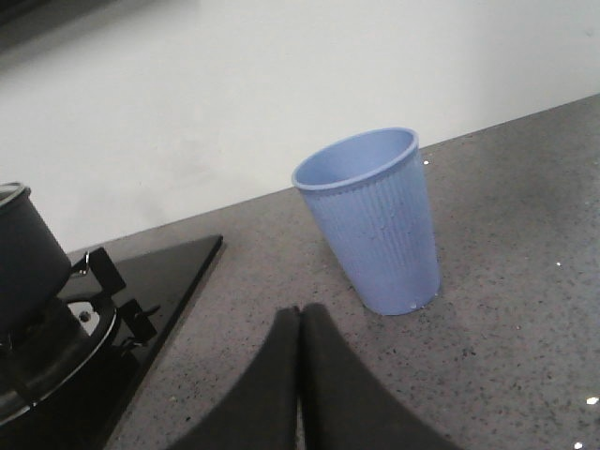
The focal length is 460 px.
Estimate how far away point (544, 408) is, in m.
0.212
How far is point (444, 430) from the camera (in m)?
0.220
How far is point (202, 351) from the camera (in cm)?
34.9
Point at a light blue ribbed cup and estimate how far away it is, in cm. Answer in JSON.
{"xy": [363, 187], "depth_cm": 25.1}
